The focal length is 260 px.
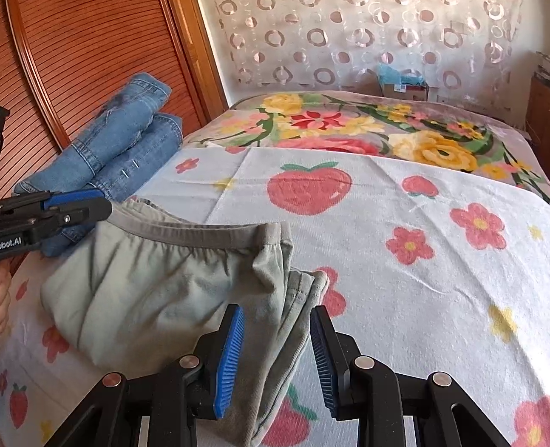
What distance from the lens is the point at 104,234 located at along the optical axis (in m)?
0.18

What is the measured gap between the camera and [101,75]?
0.70 m

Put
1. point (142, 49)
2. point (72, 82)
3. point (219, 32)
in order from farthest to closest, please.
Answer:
point (219, 32) > point (142, 49) > point (72, 82)

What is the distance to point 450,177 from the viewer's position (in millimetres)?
245

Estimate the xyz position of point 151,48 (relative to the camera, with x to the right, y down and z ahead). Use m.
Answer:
(-0.505, -0.742, 0.858)

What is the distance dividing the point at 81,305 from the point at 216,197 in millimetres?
170

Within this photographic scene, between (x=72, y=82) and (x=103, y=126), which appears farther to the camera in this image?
(x=72, y=82)

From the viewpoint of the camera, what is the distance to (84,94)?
2.160 feet

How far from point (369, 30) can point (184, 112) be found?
1.36m

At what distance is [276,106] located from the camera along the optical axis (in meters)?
1.17

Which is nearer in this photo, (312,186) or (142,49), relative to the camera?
(312,186)

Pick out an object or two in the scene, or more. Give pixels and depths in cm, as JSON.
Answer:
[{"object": "strawberry-print white towel", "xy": [426, 297], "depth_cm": 15.8}, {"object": "folded grey-green cotton pants", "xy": [142, 292], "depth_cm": 16.9}, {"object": "rolled blue denim jeans", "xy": [121, 148], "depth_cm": 26.0}, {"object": "floral blanket", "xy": [363, 126], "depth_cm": 86.8}]

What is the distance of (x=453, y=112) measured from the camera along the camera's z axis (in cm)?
93.7

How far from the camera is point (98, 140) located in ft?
0.81

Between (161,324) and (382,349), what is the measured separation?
13.7cm

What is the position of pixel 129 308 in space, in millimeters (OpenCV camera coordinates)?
(-103, 58, 163)

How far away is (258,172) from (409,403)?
271 millimetres

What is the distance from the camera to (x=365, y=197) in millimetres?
235
